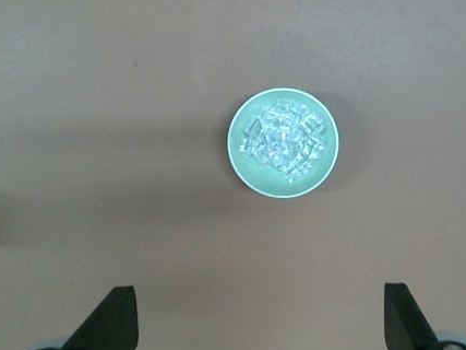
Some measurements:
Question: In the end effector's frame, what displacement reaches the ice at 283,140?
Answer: right: 8 mm / up: 13 mm / forward: 380 mm

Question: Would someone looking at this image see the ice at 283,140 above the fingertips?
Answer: yes

